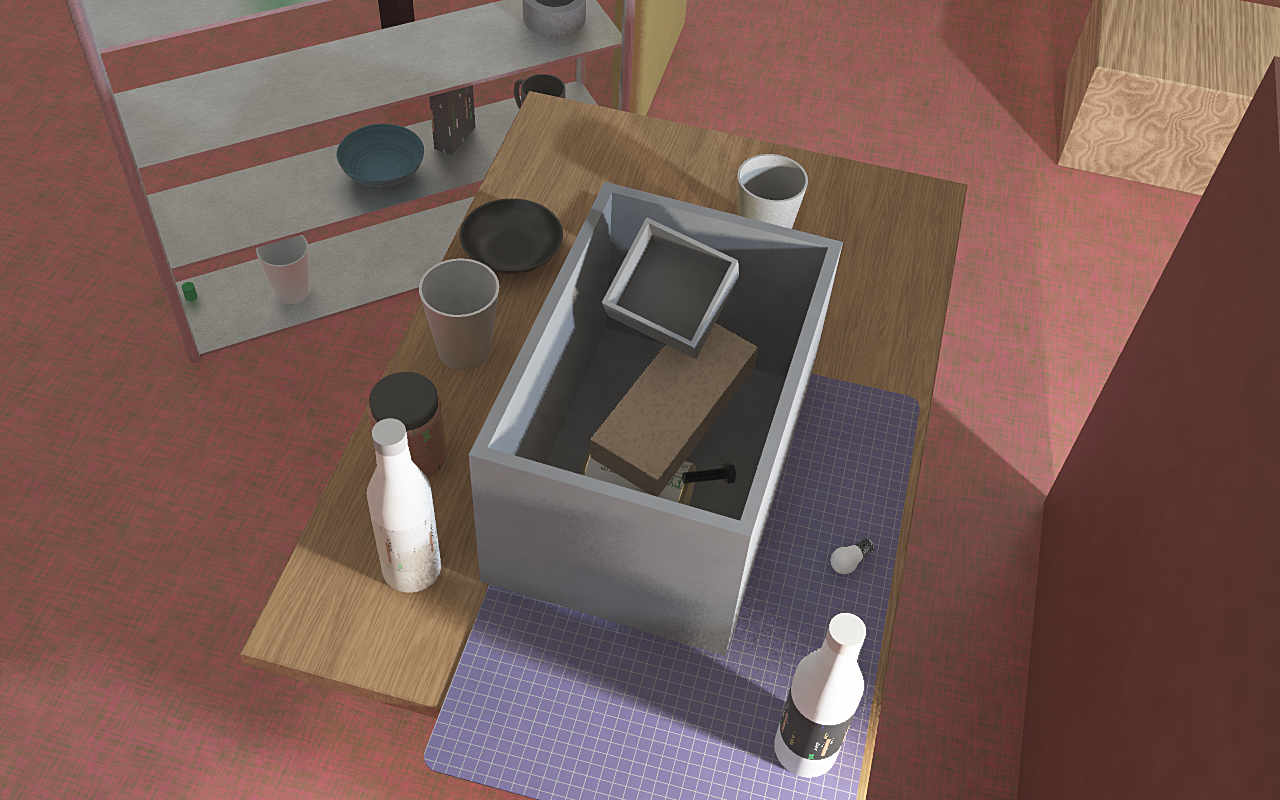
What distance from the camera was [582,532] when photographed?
3.966 feet

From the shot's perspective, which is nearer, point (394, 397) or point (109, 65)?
point (394, 397)

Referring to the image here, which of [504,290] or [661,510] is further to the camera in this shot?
[504,290]

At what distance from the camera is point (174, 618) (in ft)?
6.622

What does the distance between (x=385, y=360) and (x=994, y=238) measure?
1221mm

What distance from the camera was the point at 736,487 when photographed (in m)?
1.425

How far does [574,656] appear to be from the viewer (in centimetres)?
129.4

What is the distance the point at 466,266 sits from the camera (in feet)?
4.863

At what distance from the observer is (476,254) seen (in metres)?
1.616

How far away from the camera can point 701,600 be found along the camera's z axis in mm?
1235

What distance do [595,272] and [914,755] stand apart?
95.6 centimetres

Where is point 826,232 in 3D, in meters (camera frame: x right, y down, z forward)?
(0.239, -0.215, 1.685)

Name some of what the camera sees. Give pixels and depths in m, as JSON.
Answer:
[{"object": "cup", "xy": [461, 297], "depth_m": 1.514}]

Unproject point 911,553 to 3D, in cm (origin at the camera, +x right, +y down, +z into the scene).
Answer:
(44.5, 25.2, 215.6)

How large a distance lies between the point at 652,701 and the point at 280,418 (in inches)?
47.52

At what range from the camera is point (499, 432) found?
3.942ft

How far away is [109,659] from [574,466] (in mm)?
956

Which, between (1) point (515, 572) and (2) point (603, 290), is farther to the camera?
(2) point (603, 290)
